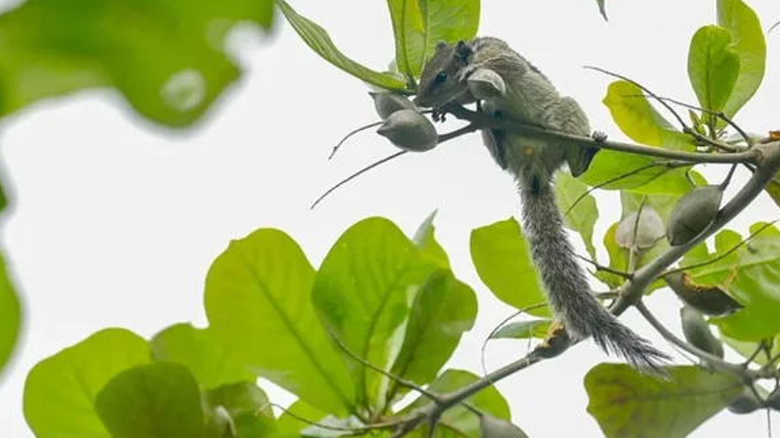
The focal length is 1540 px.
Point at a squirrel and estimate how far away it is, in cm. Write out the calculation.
Position in the image: (536, 178)
Endpoints: (471, 42), (642, 370)
Size in the image = sqrt((642 - 471)**2 + (370 - 42)**2) = 370 px
Real size ~ 27.7 cm
Depth = focal length * real size / size in the image = 1540 * 27.7 / 370 = 115.3 cm
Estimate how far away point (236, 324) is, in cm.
91.4
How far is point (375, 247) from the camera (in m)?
0.919
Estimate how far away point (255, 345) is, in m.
0.919
